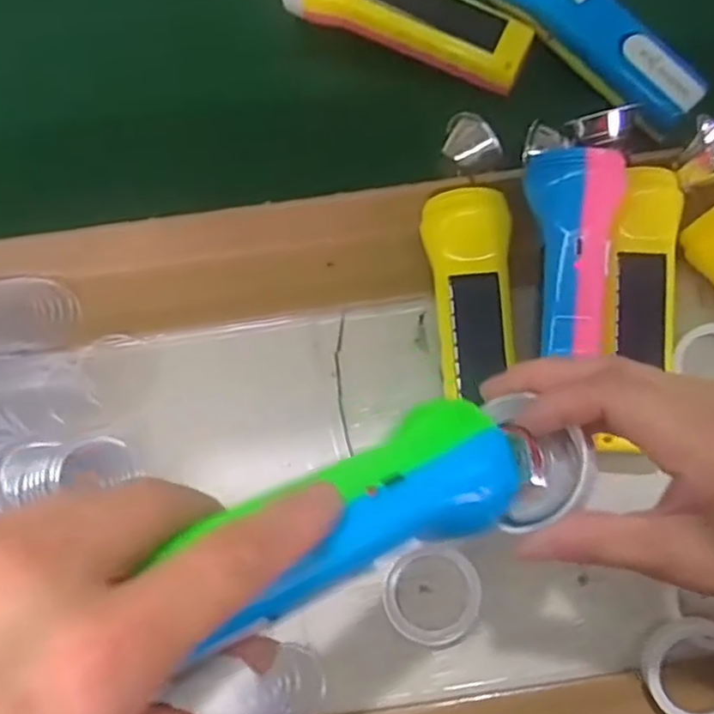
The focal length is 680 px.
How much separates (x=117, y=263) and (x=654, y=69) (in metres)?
0.348

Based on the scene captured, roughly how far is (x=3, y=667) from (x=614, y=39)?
0.452 m

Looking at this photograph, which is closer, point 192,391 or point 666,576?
point 666,576

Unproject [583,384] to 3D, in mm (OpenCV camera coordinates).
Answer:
(78, 10, 227)

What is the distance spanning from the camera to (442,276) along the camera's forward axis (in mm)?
384

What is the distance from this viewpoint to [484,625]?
14.45 inches

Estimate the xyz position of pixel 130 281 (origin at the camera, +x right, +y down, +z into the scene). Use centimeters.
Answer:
(-13.9, -4.5, 43.9)

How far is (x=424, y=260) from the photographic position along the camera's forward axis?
0.403 metres

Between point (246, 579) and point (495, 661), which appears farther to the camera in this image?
point (495, 661)

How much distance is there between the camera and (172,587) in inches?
5.75

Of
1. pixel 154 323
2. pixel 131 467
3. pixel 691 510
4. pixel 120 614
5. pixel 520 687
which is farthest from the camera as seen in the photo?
pixel 154 323

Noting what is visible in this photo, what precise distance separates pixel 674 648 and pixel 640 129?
0.320 m

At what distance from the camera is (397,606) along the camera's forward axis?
14.60 inches

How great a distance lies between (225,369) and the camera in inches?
16.67

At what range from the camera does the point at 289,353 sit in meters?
0.422

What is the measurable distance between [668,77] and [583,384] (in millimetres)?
282

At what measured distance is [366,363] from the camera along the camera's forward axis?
41.4cm

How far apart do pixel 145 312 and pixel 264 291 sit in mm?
75

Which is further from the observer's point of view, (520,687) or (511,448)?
(520,687)

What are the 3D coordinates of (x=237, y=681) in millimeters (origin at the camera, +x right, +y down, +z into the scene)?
(-32, 86, 175)

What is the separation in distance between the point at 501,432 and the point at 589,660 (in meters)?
0.201

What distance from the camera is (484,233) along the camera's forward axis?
0.380 meters

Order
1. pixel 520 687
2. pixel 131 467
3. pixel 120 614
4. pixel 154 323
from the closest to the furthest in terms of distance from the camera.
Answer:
pixel 120 614, pixel 520 687, pixel 131 467, pixel 154 323
